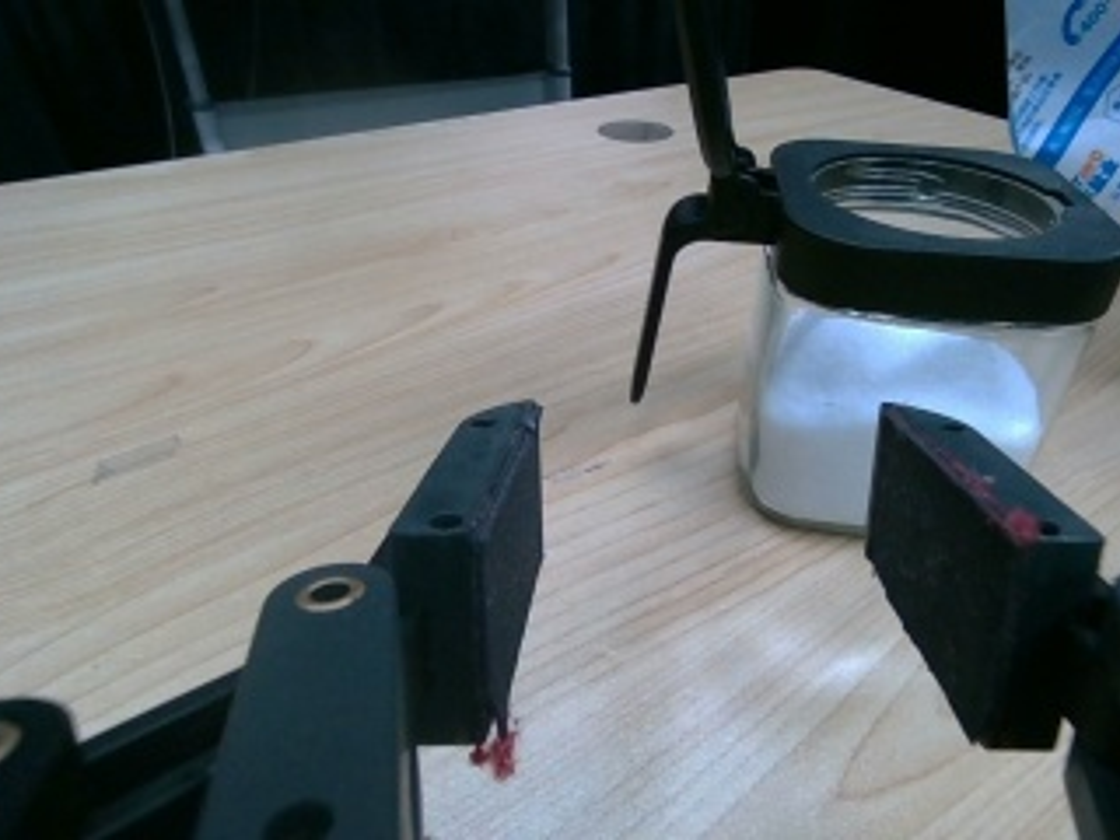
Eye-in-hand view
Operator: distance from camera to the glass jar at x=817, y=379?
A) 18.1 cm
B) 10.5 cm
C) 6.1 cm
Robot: A) 18.1 cm
